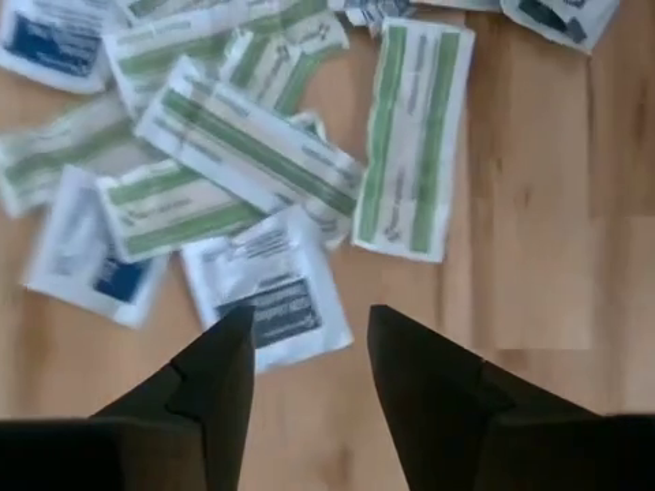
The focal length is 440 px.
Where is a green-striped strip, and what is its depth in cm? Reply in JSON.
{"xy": [246, 152], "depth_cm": 17.0}
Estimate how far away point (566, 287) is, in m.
0.16
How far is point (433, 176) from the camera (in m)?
0.17
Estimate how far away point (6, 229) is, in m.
0.18
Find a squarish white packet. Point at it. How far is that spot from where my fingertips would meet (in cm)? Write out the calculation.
Where the fingertips would meet: pixel (317, 320), depth: about 10.9 cm
Squarish white packet: pixel (266, 285), depth: about 16.6 cm
Ahead = object depth - fingertip depth = 16.6 - 10.9 = 5.7 cm
Right of the fingertips: about -1.3 cm
Down from the fingertips: about -0.3 cm
Total distance = sqrt(ahead^2 + right^2 + down^2) = sqrt(5.7^2 + (-1.3)^2 + (-0.3)^2) = 5.9 cm
